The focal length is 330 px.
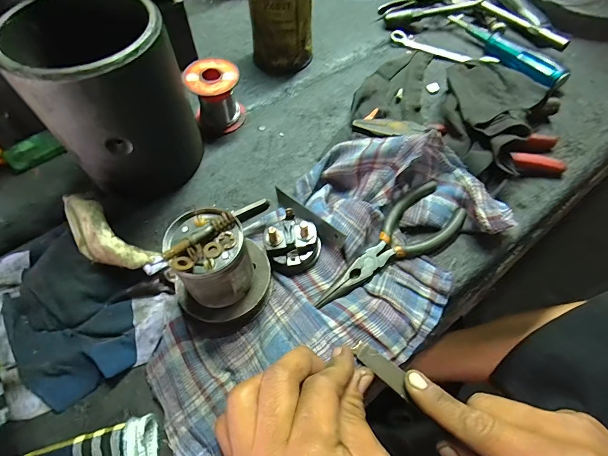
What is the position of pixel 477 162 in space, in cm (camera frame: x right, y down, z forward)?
(15.2, -5.7, 29.2)

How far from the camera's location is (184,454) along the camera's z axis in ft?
0.678

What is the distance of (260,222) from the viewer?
29.7 cm

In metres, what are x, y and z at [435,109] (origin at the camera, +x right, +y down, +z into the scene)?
(0.150, -0.135, 0.383)

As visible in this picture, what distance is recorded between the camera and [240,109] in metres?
0.376

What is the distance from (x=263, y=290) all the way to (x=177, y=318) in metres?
0.068

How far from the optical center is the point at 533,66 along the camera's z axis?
0.390m

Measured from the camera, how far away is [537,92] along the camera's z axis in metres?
0.329

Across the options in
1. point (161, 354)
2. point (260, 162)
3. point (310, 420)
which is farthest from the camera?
point (260, 162)

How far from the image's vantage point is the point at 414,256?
0.282 meters

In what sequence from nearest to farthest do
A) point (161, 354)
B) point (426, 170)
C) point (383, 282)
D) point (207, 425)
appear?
1. point (207, 425)
2. point (161, 354)
3. point (383, 282)
4. point (426, 170)

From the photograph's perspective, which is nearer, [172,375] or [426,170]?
[172,375]

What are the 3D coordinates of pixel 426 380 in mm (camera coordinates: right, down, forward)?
(82, 102, 224)

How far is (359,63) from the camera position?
0.439 meters

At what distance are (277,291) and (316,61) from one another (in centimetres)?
31.3

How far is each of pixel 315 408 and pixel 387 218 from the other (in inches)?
6.51

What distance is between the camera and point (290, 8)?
1.169ft

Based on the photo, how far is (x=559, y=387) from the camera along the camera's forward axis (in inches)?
15.38

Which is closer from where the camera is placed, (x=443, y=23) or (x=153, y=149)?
(x=153, y=149)

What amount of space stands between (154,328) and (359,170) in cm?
21.0

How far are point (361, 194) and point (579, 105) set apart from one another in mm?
293

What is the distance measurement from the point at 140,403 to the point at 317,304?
142 millimetres

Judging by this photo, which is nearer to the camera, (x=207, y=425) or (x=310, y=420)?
(x=310, y=420)
